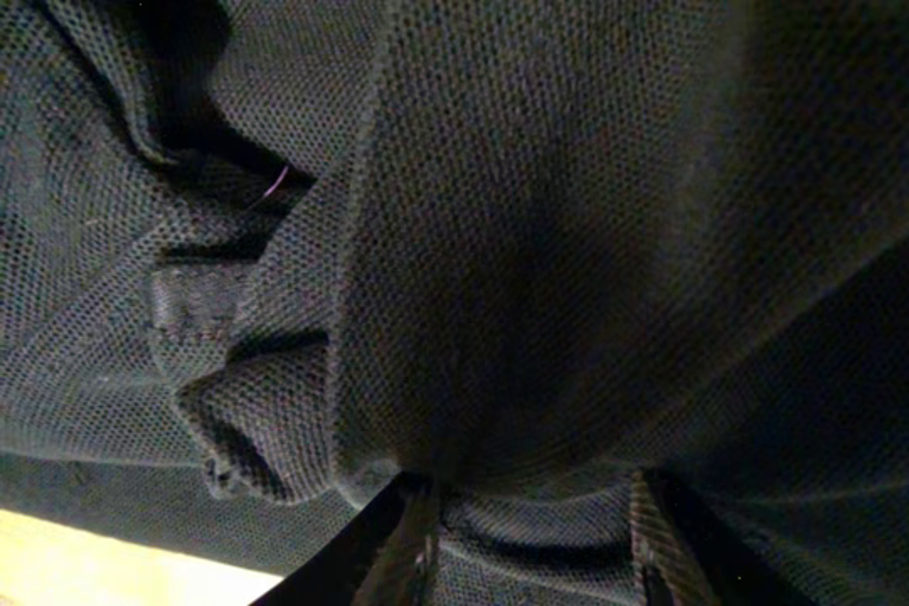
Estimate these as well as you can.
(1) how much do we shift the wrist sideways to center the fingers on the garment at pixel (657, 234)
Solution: My estimate is 1.6 centimeters to the right.
